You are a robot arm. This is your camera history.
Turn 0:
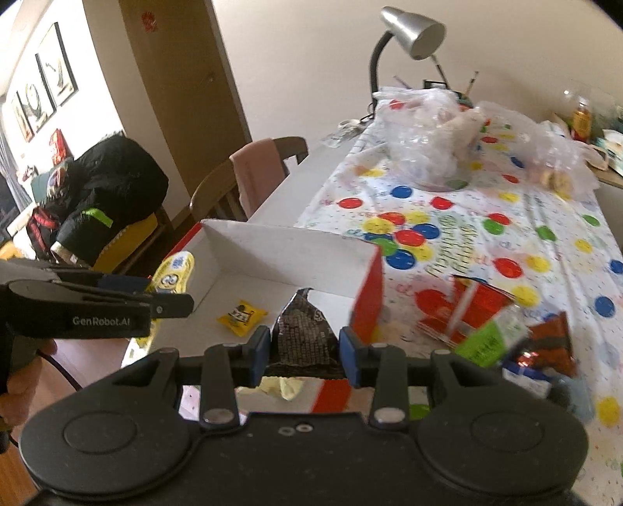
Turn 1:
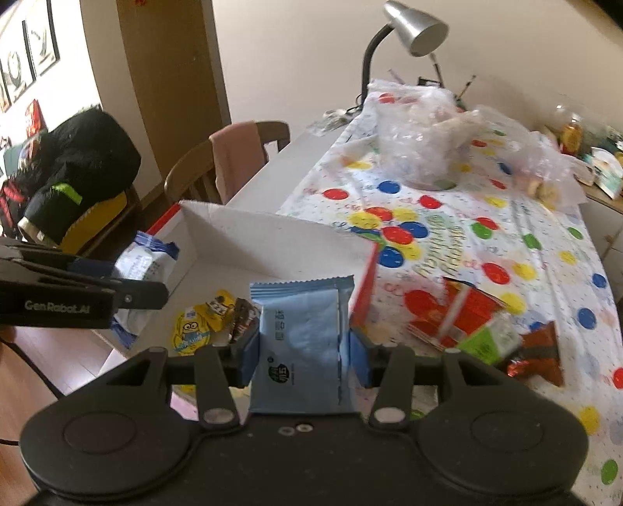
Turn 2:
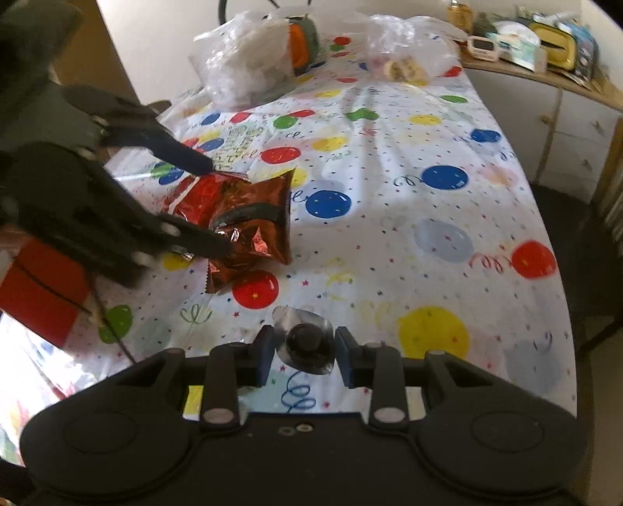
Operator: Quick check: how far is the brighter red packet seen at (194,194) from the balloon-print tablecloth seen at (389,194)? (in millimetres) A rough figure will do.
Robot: 201 mm
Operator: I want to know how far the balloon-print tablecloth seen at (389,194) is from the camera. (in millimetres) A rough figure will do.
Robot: 268 mm
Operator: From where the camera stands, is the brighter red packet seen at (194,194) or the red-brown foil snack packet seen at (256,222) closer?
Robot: the red-brown foil snack packet
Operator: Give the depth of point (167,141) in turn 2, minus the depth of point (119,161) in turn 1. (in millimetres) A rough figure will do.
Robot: -1278 mm
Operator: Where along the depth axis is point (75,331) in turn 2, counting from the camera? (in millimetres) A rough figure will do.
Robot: 245 mm
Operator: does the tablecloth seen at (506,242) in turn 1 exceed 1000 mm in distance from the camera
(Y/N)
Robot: N
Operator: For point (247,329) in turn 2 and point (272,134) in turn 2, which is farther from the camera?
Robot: point (272,134) in turn 2
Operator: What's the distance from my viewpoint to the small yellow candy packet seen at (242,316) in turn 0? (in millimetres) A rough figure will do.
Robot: 386 mm
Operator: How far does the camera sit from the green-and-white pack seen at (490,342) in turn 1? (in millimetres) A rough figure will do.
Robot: 263 mm
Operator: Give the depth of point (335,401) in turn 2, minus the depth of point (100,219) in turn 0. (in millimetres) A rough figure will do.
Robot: -1200 mm
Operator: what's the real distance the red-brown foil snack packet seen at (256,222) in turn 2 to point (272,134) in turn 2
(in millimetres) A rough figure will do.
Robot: 253 mm
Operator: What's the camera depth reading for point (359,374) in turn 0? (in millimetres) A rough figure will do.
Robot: 94 mm
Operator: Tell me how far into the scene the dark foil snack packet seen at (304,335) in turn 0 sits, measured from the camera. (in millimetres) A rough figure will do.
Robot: 137 mm
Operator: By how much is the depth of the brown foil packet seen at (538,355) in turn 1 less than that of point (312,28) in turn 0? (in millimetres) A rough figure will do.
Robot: 550 mm
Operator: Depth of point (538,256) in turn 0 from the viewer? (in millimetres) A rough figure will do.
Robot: 370 mm
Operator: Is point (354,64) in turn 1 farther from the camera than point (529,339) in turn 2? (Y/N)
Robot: Y
